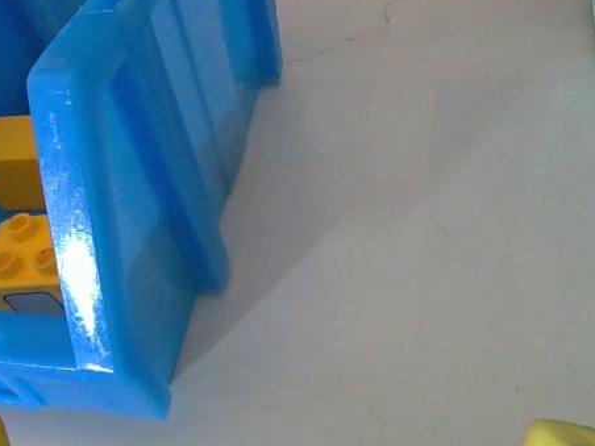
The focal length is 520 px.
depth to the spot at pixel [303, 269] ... 201 mm.
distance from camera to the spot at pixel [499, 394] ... 159 mm.
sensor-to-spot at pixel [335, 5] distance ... 339 mm.
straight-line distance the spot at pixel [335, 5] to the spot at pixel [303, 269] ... 209 mm.
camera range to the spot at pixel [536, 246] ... 195 mm.
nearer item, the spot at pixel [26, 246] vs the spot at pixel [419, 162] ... The spot at pixel [26, 246].
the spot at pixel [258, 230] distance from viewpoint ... 217 mm.
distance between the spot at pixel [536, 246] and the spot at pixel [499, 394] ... 61 mm.
